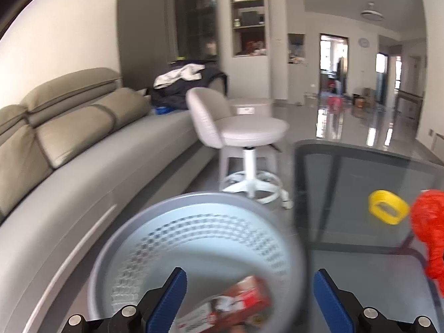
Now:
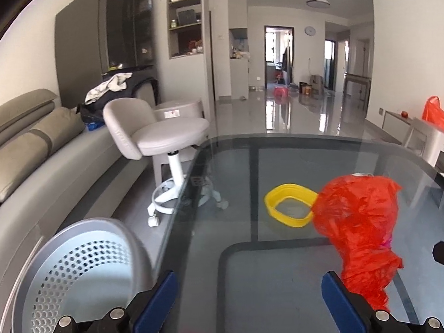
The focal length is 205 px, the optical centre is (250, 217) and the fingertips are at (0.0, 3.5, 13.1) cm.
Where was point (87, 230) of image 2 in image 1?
[202, 201]
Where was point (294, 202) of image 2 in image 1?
[387, 206]
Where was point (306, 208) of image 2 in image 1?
[395, 212]
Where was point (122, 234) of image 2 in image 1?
[254, 209]
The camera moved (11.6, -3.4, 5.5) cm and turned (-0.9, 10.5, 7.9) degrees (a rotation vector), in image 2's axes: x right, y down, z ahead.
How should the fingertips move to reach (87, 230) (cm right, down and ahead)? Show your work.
Same point in image 1: (202, 201)
Lens distortion: too large to triangulate
Depth by eye: about 23.6 cm
Right of the camera: about -24.4 cm
Down from the camera: about 1.9 cm
Offset = (right, down, depth) - fingertips = (-24.4, 1.9, 23.6) - (0.0, 3.5, 13.1) = (-24.4, -1.6, 10.5) cm
Between the fingers? no
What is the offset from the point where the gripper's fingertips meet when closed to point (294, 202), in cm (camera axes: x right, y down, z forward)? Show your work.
Same point in image 1: (387, 206)
Lens distortion: too large to triangulate
Depth by eye: about 29.5 cm
Right of the camera: about 6.5 cm
Down from the camera: about -2.2 cm
Offset = (right, down, depth) - fingertips = (6.5, -2.2, 29.5) - (0.0, 3.5, 13.1) = (6.5, -5.7, 16.4) cm
Between the fingers? no
